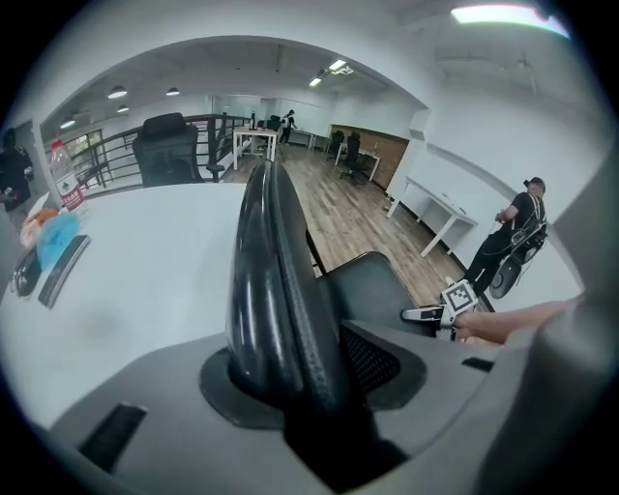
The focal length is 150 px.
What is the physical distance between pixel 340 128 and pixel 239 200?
687.9 centimetres

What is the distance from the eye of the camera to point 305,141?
5.70 metres

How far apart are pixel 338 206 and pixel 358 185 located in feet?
5.41

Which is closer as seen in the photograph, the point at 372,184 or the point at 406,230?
the point at 406,230

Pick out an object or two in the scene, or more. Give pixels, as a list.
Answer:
- person (517,232)
- backrest (266,271)

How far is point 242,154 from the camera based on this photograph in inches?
133.07

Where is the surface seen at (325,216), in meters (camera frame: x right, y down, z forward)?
(0.179, -0.446, 1.884)

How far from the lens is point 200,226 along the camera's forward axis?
245mm

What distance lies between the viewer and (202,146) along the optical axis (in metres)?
1.72

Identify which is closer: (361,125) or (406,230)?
(406,230)

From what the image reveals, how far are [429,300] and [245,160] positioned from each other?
426.2 centimetres

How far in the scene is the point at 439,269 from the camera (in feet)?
5.49

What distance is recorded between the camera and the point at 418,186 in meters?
1.73

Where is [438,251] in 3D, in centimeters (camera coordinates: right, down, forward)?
(213.8, 3.1, 201.8)

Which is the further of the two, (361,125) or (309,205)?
(361,125)

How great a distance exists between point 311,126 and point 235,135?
4.91 meters

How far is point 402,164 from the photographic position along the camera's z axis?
2.76 meters

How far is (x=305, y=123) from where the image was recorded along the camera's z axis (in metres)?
5.22
